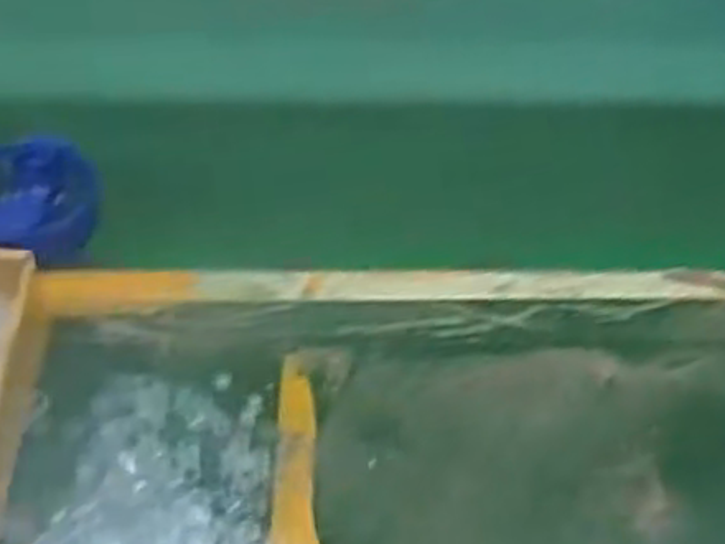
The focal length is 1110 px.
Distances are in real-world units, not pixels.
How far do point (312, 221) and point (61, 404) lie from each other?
1.620ft

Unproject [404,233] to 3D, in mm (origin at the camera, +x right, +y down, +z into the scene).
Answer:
(38, -35, 1004)

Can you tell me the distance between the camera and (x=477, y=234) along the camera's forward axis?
39.50 inches

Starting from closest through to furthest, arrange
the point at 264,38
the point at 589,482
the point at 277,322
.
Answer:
the point at 589,482 → the point at 277,322 → the point at 264,38

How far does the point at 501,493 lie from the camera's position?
0.502 meters

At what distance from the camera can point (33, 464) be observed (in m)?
0.499

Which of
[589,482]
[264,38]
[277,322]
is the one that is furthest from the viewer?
[264,38]

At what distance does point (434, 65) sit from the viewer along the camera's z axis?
95.5cm

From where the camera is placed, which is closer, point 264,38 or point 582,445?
point 582,445

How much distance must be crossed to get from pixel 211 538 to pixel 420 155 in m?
0.570

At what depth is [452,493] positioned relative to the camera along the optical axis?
1.647 feet

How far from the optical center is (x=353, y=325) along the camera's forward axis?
1.845 ft

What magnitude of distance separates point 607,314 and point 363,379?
0.435 feet

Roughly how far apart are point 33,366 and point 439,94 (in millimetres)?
534

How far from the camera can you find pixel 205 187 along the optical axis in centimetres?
96.0

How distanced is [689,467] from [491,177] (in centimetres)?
50.6

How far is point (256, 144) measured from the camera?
3.153 ft

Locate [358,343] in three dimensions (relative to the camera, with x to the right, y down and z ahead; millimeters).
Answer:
(-2, 36, 553)

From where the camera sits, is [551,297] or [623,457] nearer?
[623,457]

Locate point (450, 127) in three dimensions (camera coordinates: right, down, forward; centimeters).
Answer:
(7.8, -12.7, 97.8)

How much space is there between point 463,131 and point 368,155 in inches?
3.43

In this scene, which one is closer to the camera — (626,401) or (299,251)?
(626,401)

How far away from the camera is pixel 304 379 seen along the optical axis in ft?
1.758
